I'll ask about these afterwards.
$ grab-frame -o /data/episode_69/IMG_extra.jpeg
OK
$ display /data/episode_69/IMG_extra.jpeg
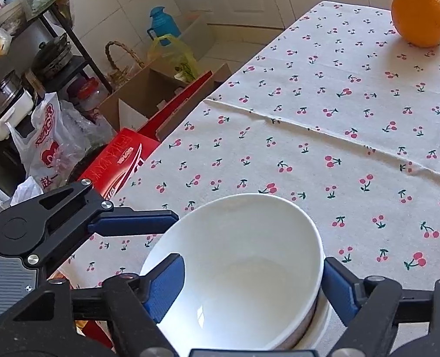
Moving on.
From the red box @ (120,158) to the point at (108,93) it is 0.87 m.
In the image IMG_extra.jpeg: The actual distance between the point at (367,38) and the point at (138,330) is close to 0.46 m.
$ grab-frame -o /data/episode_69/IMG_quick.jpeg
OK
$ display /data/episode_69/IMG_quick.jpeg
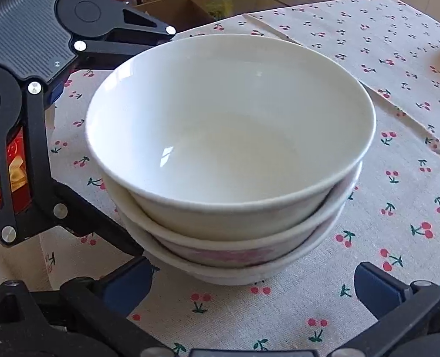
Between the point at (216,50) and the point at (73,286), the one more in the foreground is the point at (73,286).
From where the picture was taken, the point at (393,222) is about 0.18 m away.
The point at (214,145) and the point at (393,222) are 0.12 m apart.
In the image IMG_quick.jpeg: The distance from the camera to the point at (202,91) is 0.16 m.
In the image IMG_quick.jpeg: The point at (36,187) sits 0.13 m from the camera.
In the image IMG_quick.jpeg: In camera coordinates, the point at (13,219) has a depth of 0.12 m.
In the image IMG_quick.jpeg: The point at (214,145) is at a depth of 0.16 m.
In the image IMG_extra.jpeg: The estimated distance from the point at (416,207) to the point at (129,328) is 0.25 m.
